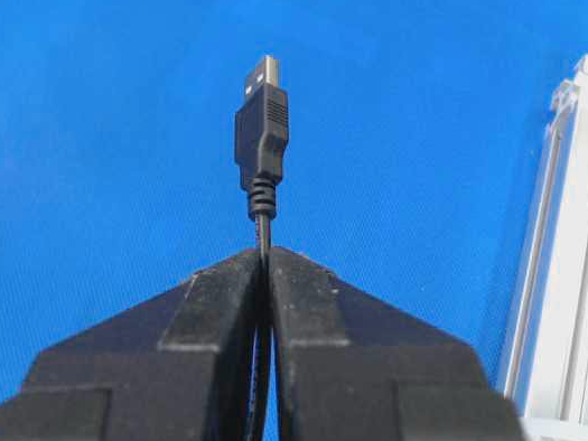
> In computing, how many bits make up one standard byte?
Eight bits
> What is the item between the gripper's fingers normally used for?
It is normally used to connect devices so they can transfer data or receive power.
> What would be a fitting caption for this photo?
A black cable's connector is held up by dark gripper fingers over a blue surface.
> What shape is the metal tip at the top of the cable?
It is a flat, rectangular block shape.
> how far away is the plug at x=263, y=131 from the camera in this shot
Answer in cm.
Approx. 15.1cm
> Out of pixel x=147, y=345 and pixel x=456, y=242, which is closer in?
Pixel x=147, y=345
